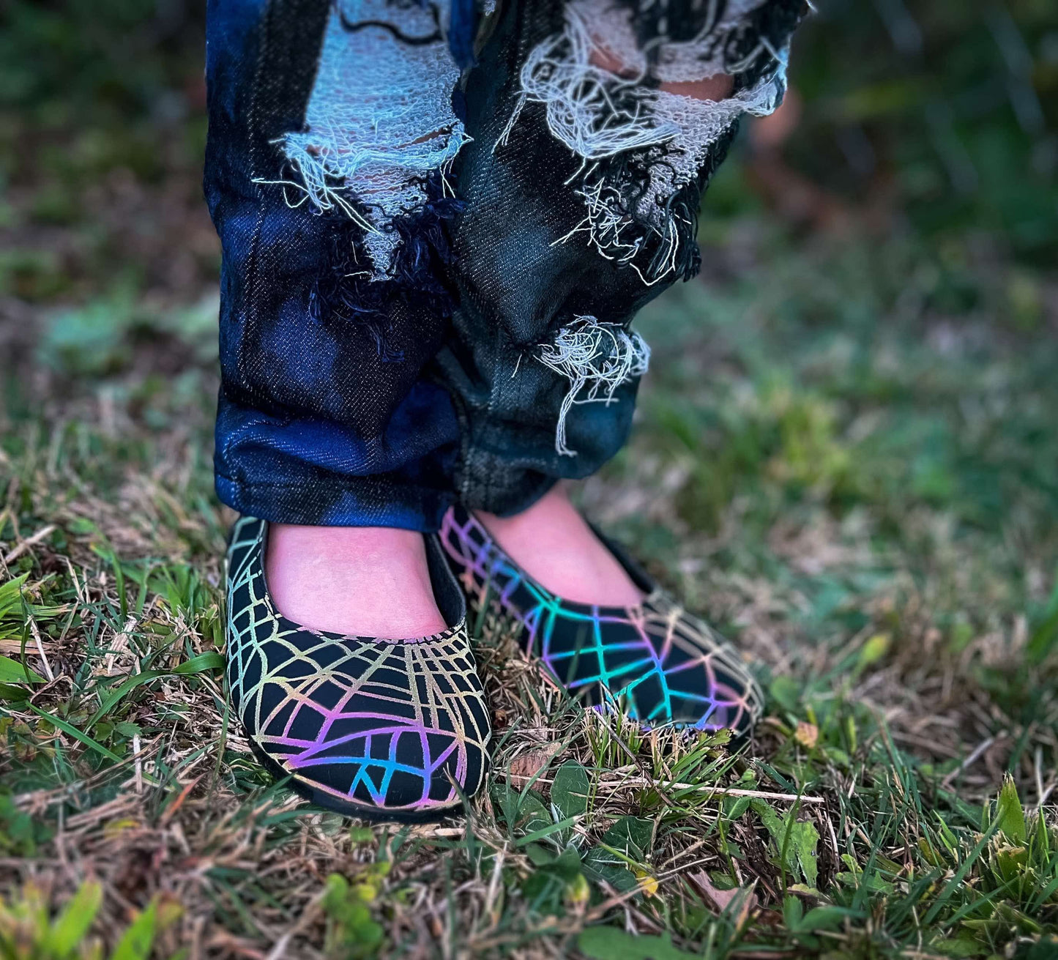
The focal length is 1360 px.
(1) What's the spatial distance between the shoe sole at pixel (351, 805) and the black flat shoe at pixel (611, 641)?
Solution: 11.3cm
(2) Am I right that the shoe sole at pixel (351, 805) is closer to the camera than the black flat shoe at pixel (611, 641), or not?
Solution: Yes
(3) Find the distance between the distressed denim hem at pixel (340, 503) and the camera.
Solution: 44.1cm
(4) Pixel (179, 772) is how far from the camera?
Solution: 40.0cm
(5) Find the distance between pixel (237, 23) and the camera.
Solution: 38.2cm
